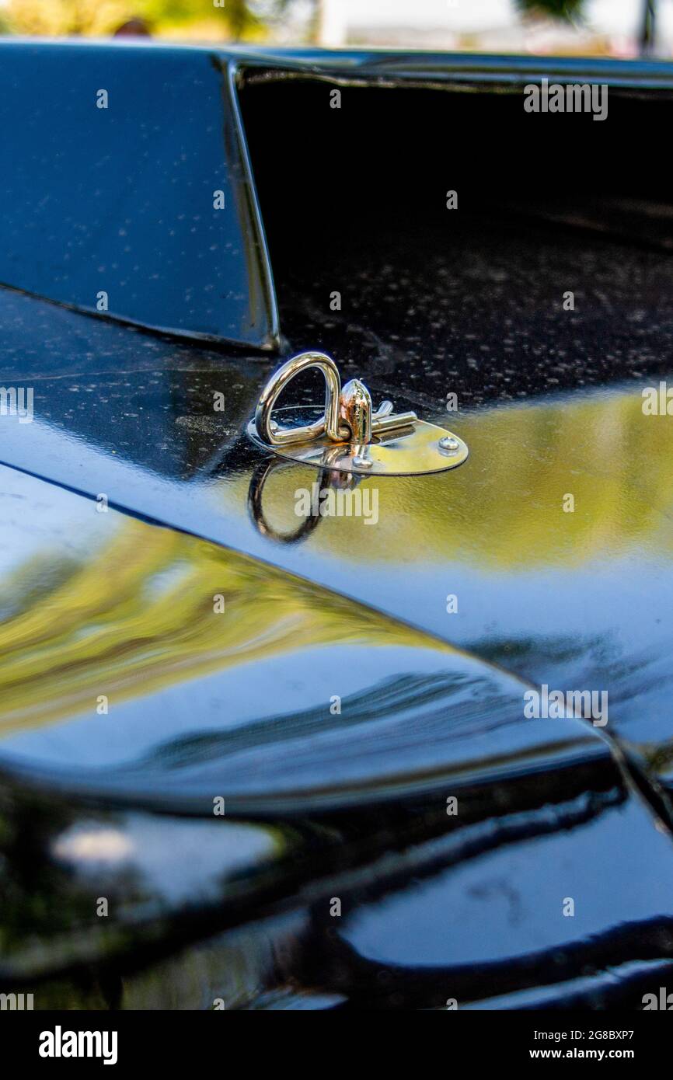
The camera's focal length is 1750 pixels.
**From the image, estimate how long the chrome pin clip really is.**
~68 millimeters

